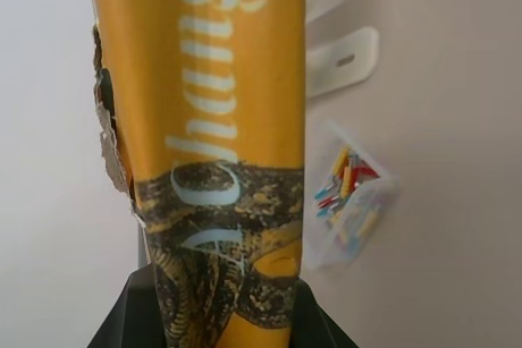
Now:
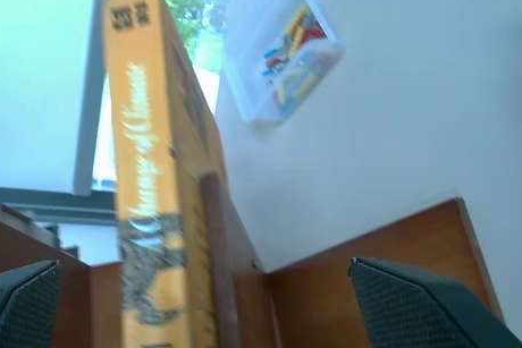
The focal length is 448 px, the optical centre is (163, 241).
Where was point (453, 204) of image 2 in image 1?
out of view
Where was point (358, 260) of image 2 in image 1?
on the gripper
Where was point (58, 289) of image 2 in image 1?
on the gripper
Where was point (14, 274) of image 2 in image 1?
on the gripper
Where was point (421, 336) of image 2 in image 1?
on the gripper
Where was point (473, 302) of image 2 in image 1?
on the gripper
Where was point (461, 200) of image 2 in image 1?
out of view
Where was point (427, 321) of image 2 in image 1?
on the gripper
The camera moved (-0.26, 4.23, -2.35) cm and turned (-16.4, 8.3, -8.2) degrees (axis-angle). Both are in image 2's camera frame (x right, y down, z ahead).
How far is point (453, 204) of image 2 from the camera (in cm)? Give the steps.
Match in image 1: out of view, so can't triangulate
Depth by eye ≈ 27.1 cm
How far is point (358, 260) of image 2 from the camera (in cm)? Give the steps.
Match in image 1: it moves with the camera, so can't triangulate
Depth by eye ≈ 10.6 cm
